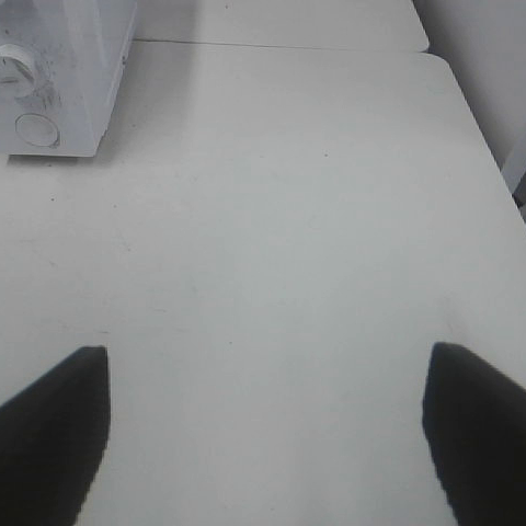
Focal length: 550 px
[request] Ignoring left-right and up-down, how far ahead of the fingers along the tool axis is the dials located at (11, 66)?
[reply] About 35.0 centimetres.
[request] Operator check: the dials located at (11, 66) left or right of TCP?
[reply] I'm going with left.
